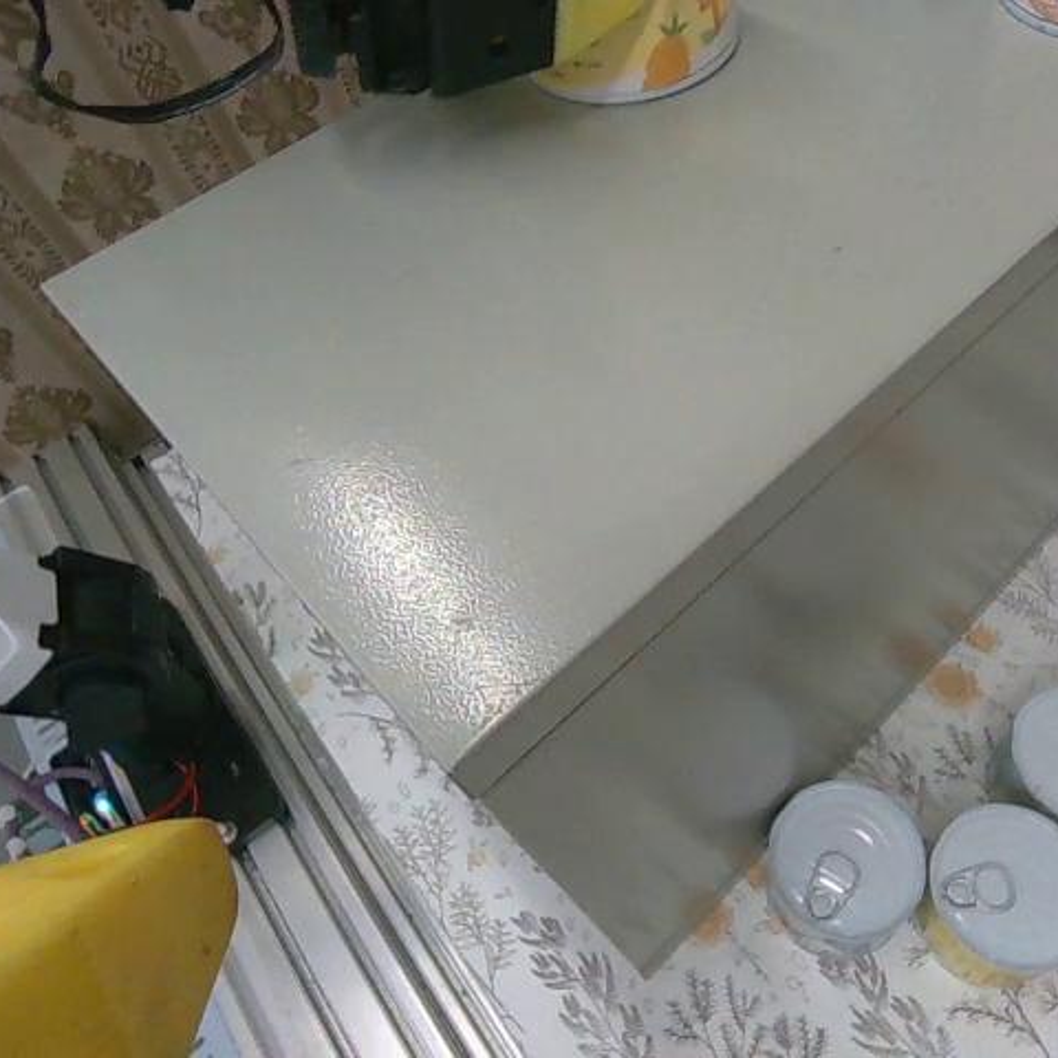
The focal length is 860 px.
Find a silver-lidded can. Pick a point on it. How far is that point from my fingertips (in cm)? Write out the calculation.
Where the fingertips would meet: pixel (660, 856), depth ≈ 9.3 cm
Silver-lidded can: pixel (847, 858), depth ≈ 41.3 cm
Ahead = object depth − fingertip depth = 41.3 − 9.3 = 32.0 cm
Right of the fingertips ≈ 9.4 cm
Down from the fingertips ≈ 12.4 cm
Total distance = √(ahead² + right² + down²) = √(32.0² + 9.4² + 12.4²) = 35.6 cm
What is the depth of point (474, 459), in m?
0.20
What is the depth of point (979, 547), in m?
0.41
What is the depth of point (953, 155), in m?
0.24
